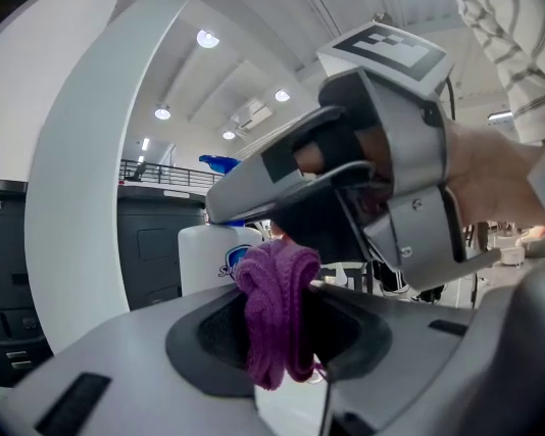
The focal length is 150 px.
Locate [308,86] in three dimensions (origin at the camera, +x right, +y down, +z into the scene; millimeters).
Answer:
(463, -1653, 1529)

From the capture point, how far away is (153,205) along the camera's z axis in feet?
1.818

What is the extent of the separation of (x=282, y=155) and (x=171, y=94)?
624.5 cm

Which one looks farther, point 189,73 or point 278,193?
point 189,73

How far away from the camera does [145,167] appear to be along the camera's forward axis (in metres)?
4.203

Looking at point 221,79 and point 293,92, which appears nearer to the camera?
point 293,92

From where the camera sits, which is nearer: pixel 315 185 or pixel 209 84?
pixel 315 185

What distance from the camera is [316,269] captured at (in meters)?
0.070

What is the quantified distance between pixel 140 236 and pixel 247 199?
646mm

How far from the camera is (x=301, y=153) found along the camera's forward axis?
0.087 metres

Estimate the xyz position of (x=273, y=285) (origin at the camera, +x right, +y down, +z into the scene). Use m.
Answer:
(0.000, 0.029, 0.063)

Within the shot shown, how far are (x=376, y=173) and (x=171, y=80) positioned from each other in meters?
5.984

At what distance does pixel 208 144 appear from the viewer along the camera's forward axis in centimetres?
599.0

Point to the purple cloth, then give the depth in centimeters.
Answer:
(277, 307), 6.1 centimeters

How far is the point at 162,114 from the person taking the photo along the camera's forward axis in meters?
3.875

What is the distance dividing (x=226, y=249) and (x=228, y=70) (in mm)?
5561

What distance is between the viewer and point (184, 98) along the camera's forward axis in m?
3.934

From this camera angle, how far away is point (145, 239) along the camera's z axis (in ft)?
1.686
